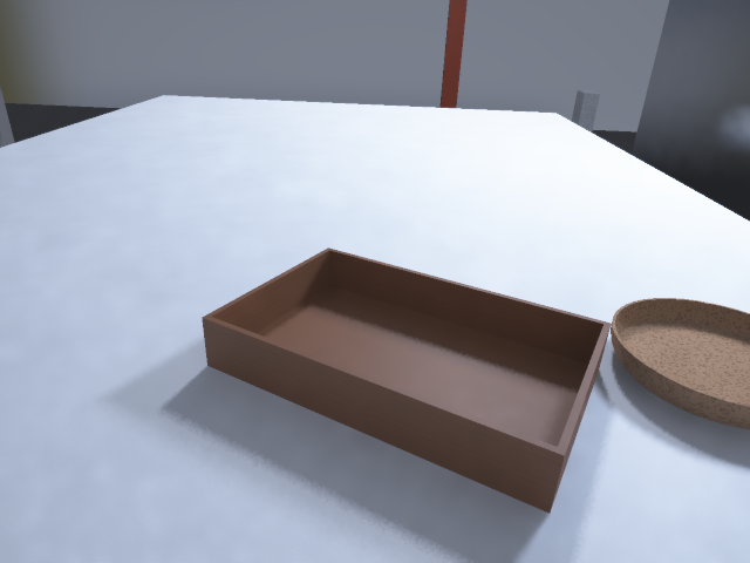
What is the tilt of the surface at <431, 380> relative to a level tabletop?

0 deg.

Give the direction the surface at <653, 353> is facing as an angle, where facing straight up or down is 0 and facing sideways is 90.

0 deg.

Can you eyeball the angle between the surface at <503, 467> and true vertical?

0 deg.

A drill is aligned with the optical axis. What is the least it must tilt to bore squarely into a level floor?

64 deg.

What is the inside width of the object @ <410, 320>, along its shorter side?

0.100 m.

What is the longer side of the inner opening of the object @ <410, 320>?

0.162 m.

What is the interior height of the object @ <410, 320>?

0.024 m.

